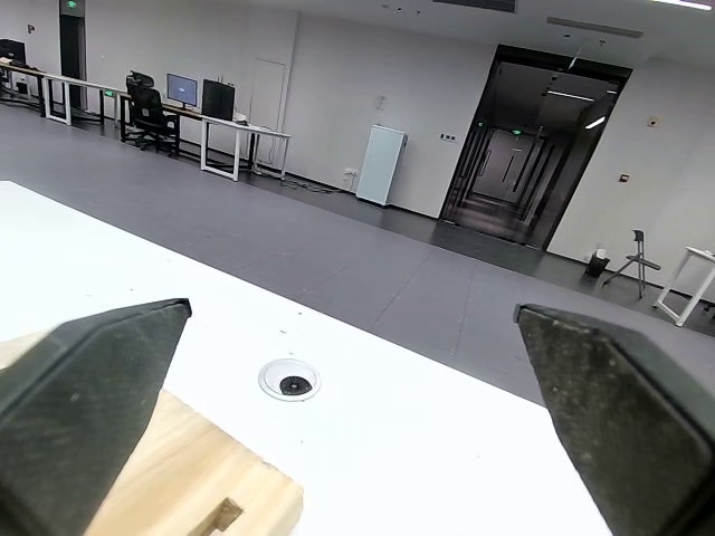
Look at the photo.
Query: depth from camera for the surface at (x=623, y=419)
In inches, please. A rough figure will do. Reply in plain English.
Result: The image puts the surface at (x=623, y=419) at a depth of 2in.
Query: Need depth of the surface at (x=410, y=468) from the camera. In inches, please. A rough figure will do. Reply in plain English.
Result: From the viewpoint of this photo, the surface at (x=410, y=468) is 10in away.
Query: The surface at (x=361, y=396) and the surface at (x=110, y=279): distance, in inches? A rough figure will do. Reply in plain English.
Result: As the crow flies, the surface at (x=361, y=396) to the surface at (x=110, y=279) is 13in.
